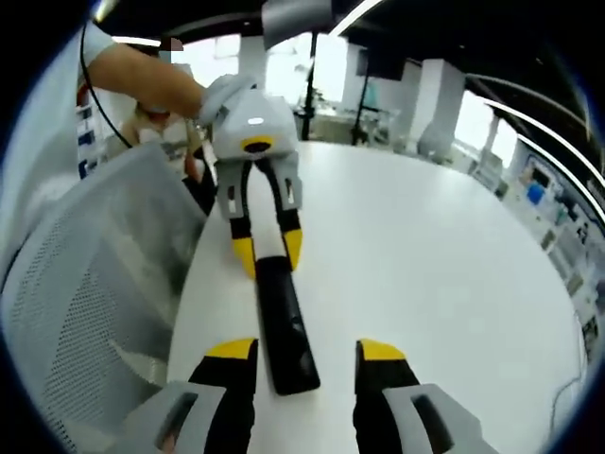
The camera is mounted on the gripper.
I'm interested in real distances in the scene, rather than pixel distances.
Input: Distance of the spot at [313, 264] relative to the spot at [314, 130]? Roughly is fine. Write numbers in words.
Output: two hundred nineteen centimetres
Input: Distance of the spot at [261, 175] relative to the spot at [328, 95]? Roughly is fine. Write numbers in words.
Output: three hundred forty-eight centimetres
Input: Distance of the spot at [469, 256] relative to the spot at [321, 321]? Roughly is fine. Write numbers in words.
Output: thirty-two centimetres
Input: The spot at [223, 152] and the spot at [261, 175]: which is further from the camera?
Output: the spot at [261, 175]
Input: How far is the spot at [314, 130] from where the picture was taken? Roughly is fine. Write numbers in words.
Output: two hundred centimetres
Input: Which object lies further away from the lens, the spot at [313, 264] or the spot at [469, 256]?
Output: the spot at [469, 256]
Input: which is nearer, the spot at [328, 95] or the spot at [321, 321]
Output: the spot at [321, 321]
